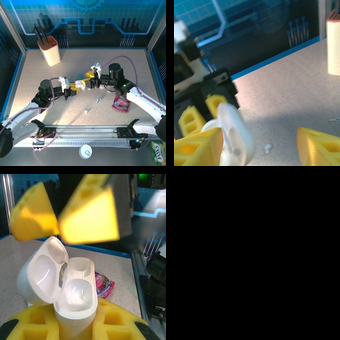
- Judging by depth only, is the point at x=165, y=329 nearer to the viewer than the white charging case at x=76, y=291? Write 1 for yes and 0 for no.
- 0
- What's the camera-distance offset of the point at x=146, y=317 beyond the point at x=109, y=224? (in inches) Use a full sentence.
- The depth gap between the point at x=109, y=224 and the farther point at x=146, y=317 is 12in.
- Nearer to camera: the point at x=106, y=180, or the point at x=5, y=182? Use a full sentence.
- Measured from the camera, the closer of the point at x=106, y=180 and the point at x=5, y=182 is the point at x=106, y=180.
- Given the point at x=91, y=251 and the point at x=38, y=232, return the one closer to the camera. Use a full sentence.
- Comparing how far the point at x=91, y=251 and the point at x=38, y=232 are from the camera, the nearer is the point at x=38, y=232.
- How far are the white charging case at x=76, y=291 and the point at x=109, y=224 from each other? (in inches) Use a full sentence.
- The segment joining the white charging case at x=76, y=291 and the point at x=109, y=224 has a length of 2in.
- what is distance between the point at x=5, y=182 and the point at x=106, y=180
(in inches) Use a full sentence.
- Going straight from the point at x=5, y=182 to the point at x=106, y=180 covers 32in.
